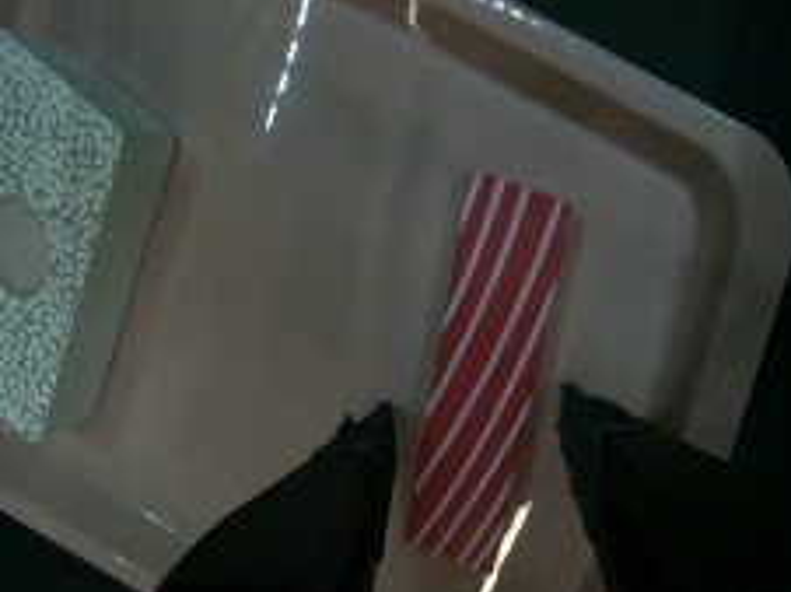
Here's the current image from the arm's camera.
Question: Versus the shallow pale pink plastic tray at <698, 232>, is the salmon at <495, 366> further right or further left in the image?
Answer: Left.

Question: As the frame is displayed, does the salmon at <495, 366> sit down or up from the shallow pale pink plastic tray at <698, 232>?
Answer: Down.

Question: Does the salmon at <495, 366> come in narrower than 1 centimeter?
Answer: No.

